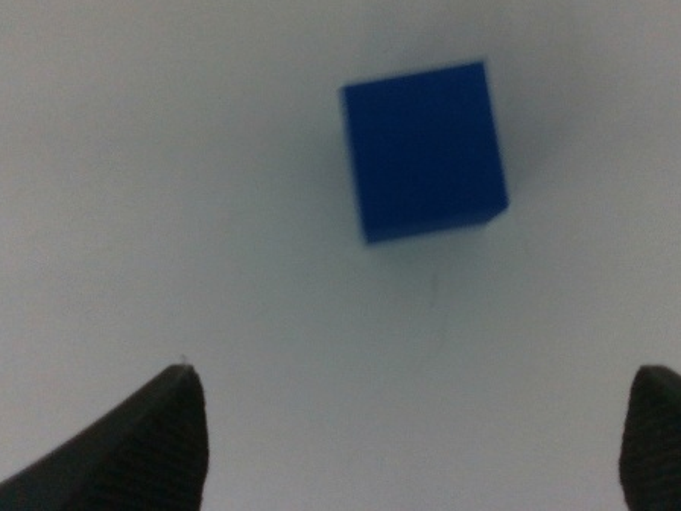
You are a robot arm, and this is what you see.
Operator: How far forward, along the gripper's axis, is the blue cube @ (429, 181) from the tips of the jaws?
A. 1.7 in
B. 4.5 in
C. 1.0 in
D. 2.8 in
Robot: B
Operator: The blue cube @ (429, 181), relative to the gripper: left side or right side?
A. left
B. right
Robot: B
